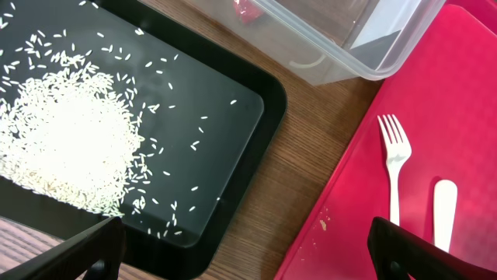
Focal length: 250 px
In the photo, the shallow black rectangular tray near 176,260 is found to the left of the gripper.
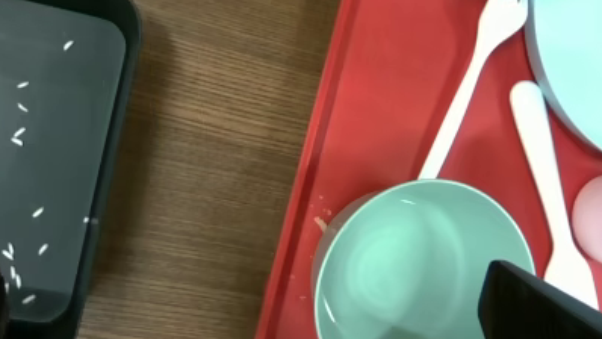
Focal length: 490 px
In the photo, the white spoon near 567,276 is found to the right of the gripper.
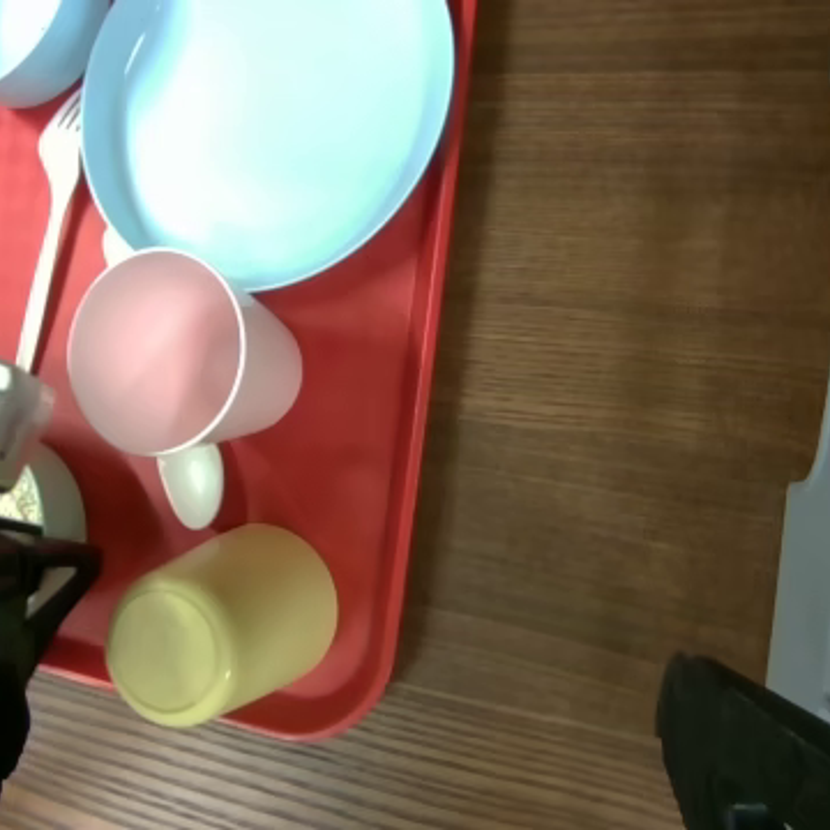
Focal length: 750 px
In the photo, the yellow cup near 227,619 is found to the left of the gripper.
